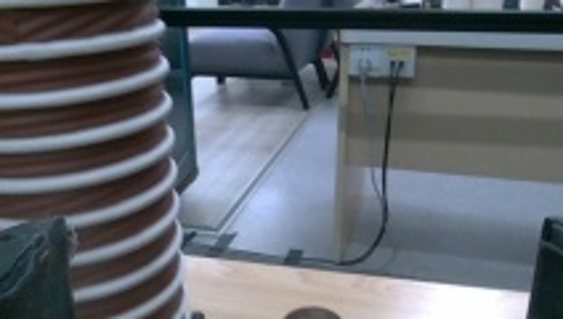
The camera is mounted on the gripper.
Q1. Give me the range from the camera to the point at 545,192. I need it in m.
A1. Somewhere near 2.345 metres.

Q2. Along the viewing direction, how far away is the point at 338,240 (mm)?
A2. It's about 1836 millimetres away.

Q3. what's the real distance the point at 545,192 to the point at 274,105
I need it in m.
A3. About 1.809 metres.

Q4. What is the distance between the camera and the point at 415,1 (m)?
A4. 1.573 metres from the camera.

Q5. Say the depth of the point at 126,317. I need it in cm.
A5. I'd estimate 20.8 centimetres.

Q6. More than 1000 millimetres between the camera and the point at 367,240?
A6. Yes

